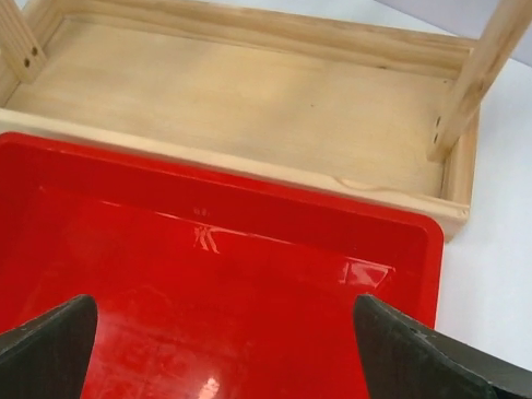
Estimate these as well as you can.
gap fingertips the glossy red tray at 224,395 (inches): 10.1
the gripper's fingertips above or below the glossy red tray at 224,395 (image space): above
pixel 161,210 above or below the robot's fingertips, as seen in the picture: above
